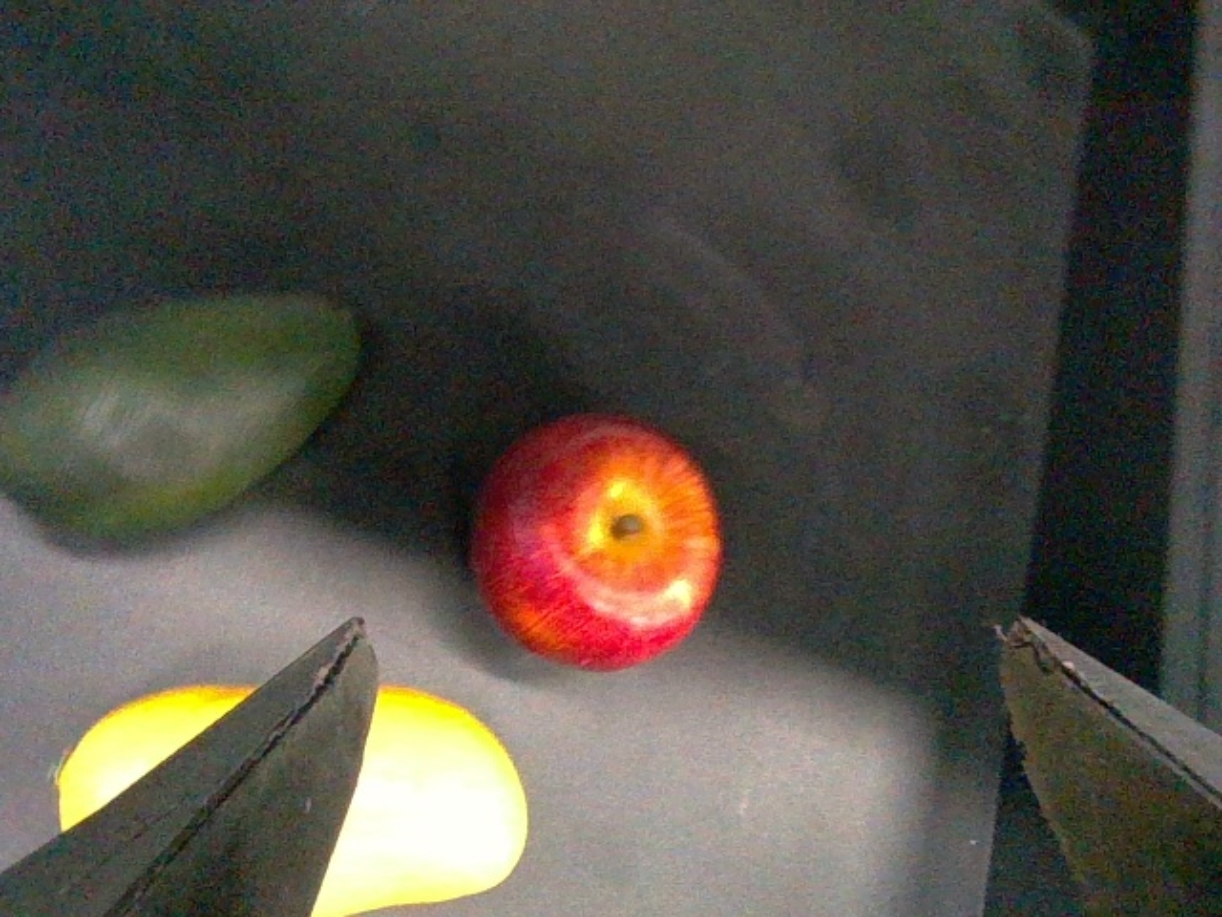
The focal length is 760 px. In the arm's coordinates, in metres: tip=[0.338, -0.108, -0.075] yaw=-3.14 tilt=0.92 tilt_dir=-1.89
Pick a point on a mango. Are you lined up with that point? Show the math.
Mango: pixel (422, 805)
Spot straight below the gripper: (426, 687)
Offset right in the picture ≈ -0.006 m
Offset up in the picture ≈ -0.032 m
Picture right, in the arm's axes = (cos(yaw), sin(yaw)) = (cos(-3.14), sin(-3.14)) = (-1.000, -0.002)
Picture up, in the arm's axes = (-sin(yaw), cos(yaw)) = (0.002, -1.000)
Move = offset right × picture right + offset up × picture up = -0.006 × (-1.000, -0.002) + (-0.032) × (0.002, -1.000) = (0.006, 0.032) m
Target = tip + move = (0.338, -0.108) + (0.006, 0.032) = (0.344, -0.076) m
Length of the move = √(0.006² + 0.032²) = 0.033 m
Lined up (within 0.02 m)? 0.033 ≥ 0.02, so no
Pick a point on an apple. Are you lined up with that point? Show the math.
Apple: pixel (596, 545)
Spot straight below the gripper: (426, 687)
Offset right in the picture ≈ 0.033 m
Offset up in the picture ≈ 0.038 m
Picture right, in the arm's axes = (cos(yaw), sin(yaw)) = (cos(-3.14), sin(-3.14)) = (-1.000, -0.002)
Picture up, in the arm's axes = (-sin(yaw), cos(yaw)) = (0.002, -1.000)
Move = offset right × picture right + offset up × picture up = 0.033 × (-1.000, -0.002) + 0.038 × (0.002, -1.000) = (-0.033, -0.038) m
Target = tip + move = (0.338, -0.108) + (-0.033, -0.038) = (0.305, -0.146) m
Length of the move = √((-0.033)² + (-0.038)²) = 0.050 m
Lined up (within 0.02 m)? 0.050 ≥ 0.02, so no
